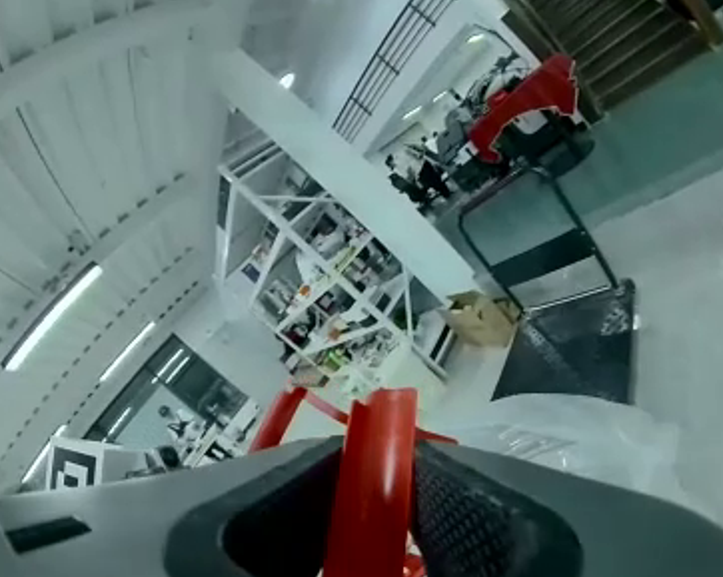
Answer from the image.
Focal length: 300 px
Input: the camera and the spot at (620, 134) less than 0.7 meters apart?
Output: no
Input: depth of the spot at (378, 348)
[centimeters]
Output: 269.9 centimeters
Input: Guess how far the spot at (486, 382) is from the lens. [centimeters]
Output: 158.7 centimeters
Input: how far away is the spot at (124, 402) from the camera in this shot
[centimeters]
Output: 486.4 centimeters
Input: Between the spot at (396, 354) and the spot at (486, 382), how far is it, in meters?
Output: 0.578 meters
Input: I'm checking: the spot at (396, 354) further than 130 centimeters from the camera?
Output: yes
